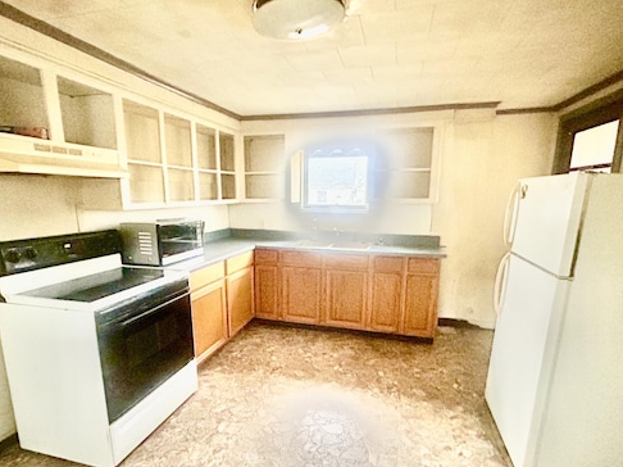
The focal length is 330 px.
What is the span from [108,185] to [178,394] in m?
1.59

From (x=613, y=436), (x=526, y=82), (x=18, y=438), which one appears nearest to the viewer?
(x=613, y=436)

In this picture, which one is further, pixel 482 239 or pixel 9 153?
pixel 482 239

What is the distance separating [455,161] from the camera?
3.65 m

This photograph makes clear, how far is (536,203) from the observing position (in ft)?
6.17

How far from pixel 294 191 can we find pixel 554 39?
2527 mm

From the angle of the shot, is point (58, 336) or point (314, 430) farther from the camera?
point (314, 430)

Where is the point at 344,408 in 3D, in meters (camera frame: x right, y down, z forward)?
(0.24, 1.29, 2.32)

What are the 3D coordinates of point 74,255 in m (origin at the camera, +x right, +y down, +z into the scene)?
(-1.61, 0.16, 2.20)

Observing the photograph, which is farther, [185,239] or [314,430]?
[185,239]

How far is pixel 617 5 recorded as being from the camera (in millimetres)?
1660

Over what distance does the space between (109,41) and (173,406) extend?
239 centimetres

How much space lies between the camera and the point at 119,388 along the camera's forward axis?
1.77m

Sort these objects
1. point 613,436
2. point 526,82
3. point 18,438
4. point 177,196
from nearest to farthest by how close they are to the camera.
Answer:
point 613,436 → point 18,438 → point 526,82 → point 177,196

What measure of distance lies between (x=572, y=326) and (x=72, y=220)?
10.1ft

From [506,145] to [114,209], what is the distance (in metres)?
3.77

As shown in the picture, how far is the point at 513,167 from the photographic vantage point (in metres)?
3.58

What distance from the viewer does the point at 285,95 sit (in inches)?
126

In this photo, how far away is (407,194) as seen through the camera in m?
3.83

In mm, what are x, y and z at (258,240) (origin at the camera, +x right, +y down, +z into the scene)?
(-693, 106, 4224)

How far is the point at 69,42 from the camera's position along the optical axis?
2.00m

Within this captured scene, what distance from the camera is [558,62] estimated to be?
2.35 meters

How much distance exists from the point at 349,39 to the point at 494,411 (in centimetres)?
258
